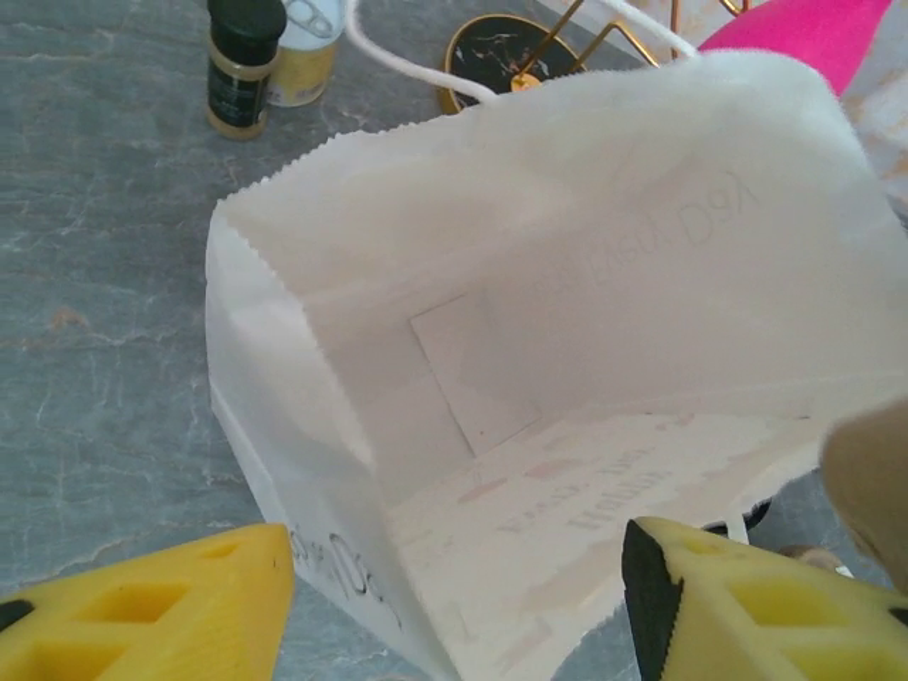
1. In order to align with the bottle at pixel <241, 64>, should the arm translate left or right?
left
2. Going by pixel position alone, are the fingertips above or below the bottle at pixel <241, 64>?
below
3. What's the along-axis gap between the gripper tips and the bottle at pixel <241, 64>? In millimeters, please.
285
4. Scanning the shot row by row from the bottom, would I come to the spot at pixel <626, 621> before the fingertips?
yes
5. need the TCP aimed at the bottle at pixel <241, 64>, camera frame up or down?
up
